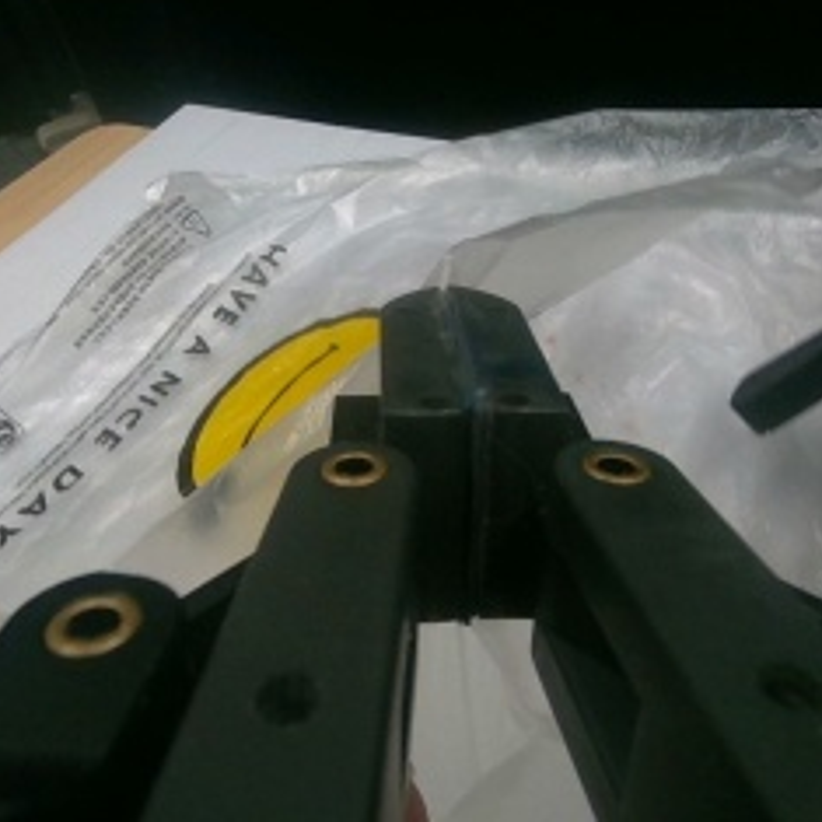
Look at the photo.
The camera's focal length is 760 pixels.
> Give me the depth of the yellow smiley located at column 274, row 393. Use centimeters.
about 32.5 centimeters
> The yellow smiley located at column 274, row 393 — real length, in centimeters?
about 10.9 centimeters
